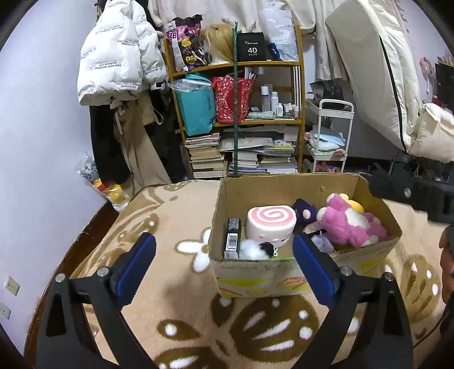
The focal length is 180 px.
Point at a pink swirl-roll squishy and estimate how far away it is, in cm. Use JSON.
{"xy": [270, 223], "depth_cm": 24.6}
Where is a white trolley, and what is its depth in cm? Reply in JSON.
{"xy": [330, 136], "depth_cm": 78.7}
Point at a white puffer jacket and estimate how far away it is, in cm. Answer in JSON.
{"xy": [119, 62], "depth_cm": 46.3}
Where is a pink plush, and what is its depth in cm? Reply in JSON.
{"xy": [347, 224], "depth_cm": 17.5}
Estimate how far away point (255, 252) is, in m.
0.222
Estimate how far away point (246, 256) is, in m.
0.219
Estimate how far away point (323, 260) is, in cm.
7.4
